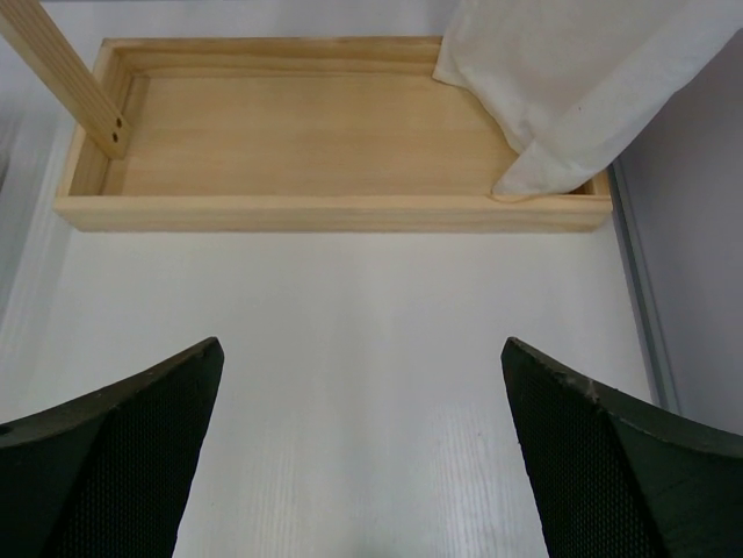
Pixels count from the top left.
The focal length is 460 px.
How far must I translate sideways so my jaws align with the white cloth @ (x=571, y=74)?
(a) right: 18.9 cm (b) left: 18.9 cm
a

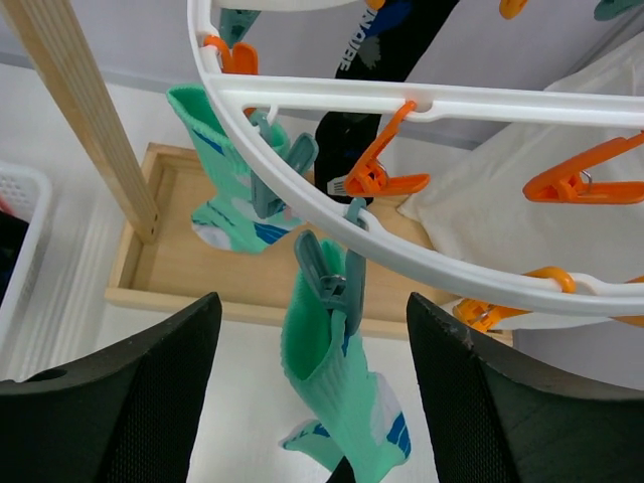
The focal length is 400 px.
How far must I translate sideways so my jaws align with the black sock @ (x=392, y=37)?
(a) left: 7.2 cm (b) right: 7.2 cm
b

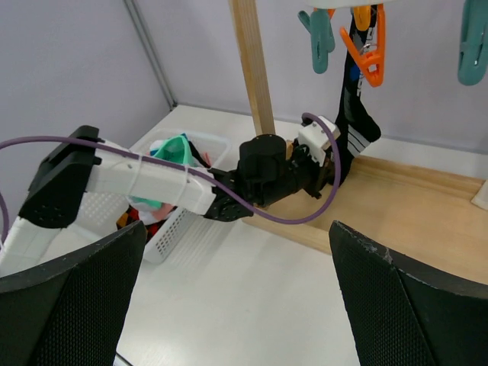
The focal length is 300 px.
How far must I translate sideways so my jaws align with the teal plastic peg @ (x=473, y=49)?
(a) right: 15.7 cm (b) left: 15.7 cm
a

